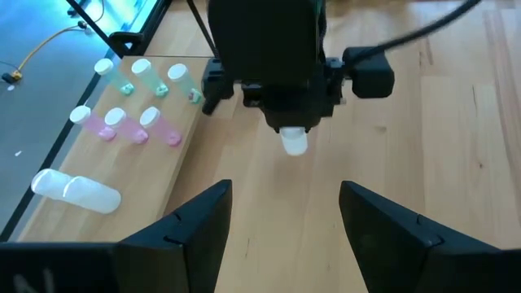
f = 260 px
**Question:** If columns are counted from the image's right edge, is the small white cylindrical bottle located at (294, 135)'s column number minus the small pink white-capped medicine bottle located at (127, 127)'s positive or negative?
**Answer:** Negative

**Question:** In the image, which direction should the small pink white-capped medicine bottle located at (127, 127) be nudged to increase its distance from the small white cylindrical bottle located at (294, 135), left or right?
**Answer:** Left

